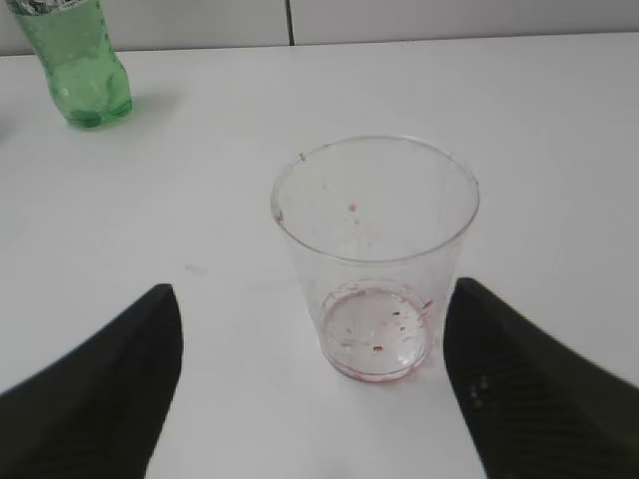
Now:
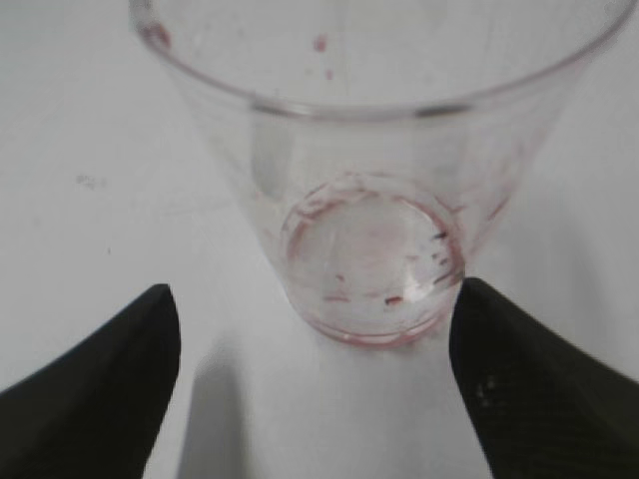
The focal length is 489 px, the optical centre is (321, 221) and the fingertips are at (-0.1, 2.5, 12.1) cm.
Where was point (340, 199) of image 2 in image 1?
[357, 291]
